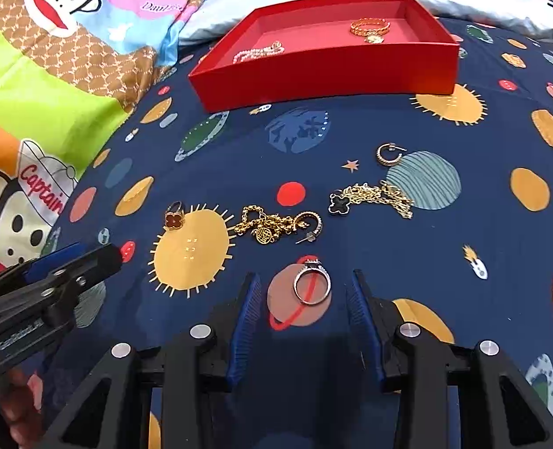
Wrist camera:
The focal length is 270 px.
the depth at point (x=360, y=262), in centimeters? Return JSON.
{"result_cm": 14.2}

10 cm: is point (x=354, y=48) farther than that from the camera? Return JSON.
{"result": true}

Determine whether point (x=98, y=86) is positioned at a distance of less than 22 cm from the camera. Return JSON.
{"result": false}

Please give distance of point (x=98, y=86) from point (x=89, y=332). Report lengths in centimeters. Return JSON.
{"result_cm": 38.6}

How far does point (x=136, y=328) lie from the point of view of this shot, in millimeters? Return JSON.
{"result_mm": 160}

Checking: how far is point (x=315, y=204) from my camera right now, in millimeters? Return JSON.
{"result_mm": 170}

